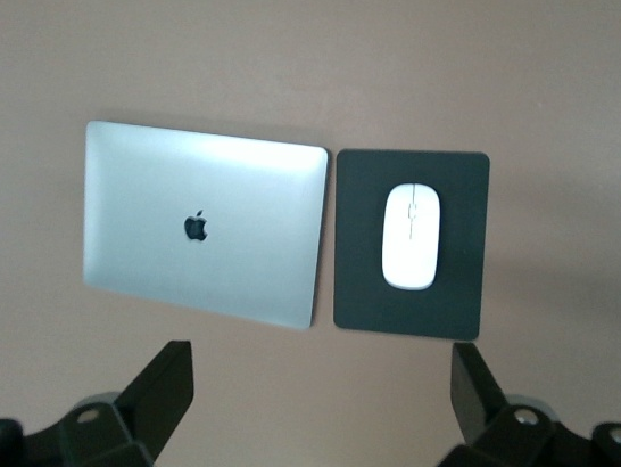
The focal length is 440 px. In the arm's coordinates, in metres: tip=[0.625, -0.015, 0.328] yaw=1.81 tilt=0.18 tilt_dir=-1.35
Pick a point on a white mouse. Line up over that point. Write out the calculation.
White mouse: at (411, 236)
Going straight down, the gripper lands at: (393, 230)
Error right in the picture ≈ 0.019 m
Error up in the picture ≈ -0.006 m
Picture right, in the arm's axes = (cos(yaw), sin(yaw)) = (cos(1.81), sin(1.81)) = (-0.237, 0.972)
Picture up, in the arm's axes = (-sin(yaw), cos(yaw)) = (-0.972, -0.237)
Move = error right × picture right + error up × picture up = 0.019 × (-0.237, 0.972) + (-0.006) × (-0.972, -0.237) = (0.001, 0.020) m
New position = tip + move = (0.625, -0.015) + (0.001, 0.020) = (0.626, 0.005) m
Length of the move = √(0.001² + 0.020²) = 0.02002 m
Lined up already (within 0.02 m)? 0.02002 ≥ 0.02, so no
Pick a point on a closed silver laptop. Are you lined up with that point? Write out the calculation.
Closed silver laptop: at (199, 221)
Going straight down, the gripper lands at: (393, 230)
Error right in the picture ≈ -0.230 m
Error up in the picture ≈ 0.008 m
Picture right, in the arm's axes = (cos(yaw), sin(yaw)) = (cos(1.81), sin(1.81)) = (-0.237, 0.972)
Picture up, in the arm's axes = (-sin(yaw), cos(yaw)) = (-0.972, -0.237)
Move = error right × picture right + error up × picture up = -0.230 × (-0.237, 0.972) + 0.008 × (-0.972, -0.237) = (0.047, -0.225) m
New position = tip + move = (0.625, -0.015) + (0.047, -0.225) = (0.672, -0.240) m
Length of the move = √(0.047² + (-0.225)²) = 0.230 m
Lined up (within 0.02 m)? 0.230 ≥ 0.02, so no
